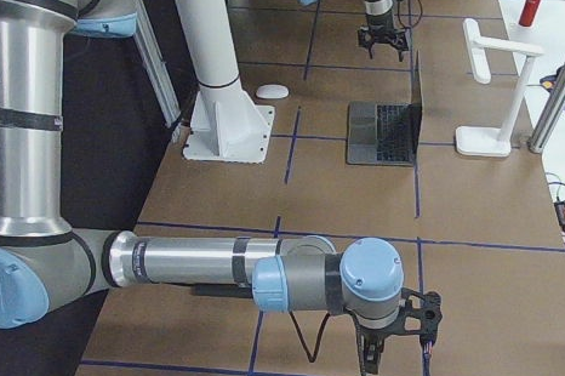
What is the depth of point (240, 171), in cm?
139.2
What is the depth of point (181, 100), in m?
1.400
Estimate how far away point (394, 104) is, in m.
1.567
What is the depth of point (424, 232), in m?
1.258
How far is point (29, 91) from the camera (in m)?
0.553
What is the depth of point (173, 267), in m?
0.713
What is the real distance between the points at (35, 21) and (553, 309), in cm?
115.4
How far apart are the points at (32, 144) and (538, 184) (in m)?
1.276
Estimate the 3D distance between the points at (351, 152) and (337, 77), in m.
0.419
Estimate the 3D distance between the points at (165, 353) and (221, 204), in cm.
46.2
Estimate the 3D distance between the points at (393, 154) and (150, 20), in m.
0.778
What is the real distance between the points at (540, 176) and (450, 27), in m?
0.857
